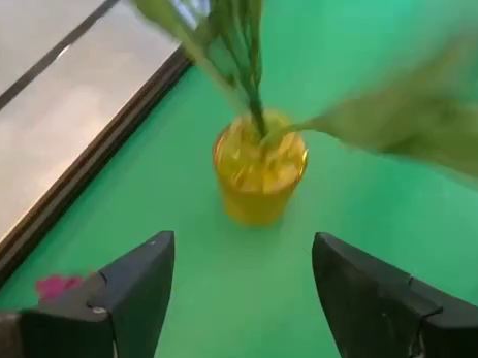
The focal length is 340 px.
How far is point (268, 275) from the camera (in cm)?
28.4
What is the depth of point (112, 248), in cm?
30.2
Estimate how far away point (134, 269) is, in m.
0.076
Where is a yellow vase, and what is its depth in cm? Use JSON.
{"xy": [260, 170], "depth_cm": 24.1}
